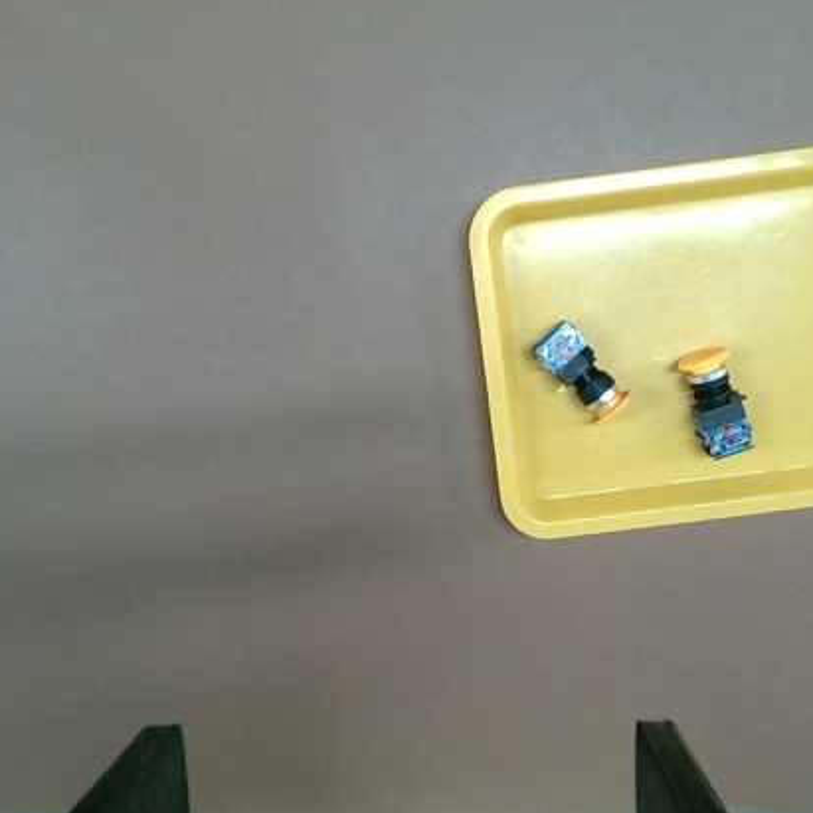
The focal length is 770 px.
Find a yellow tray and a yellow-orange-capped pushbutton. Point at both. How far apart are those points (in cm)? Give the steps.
Yellow tray: pixel (788, 258), depth ≈ 57.7 cm
Yellow-orange-capped pushbutton: pixel (705, 361), depth ≈ 57.4 cm
Gap across the image ≈ 10.2 cm
Depth gap = 57.7 − 57.4 = 0.3 cm
Distance = √(gap across the image² + depth gap²) = √(10.2² + 0.3²) = 10.2 cm
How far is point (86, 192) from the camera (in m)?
0.57
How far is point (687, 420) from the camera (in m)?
0.61
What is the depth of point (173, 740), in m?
0.14
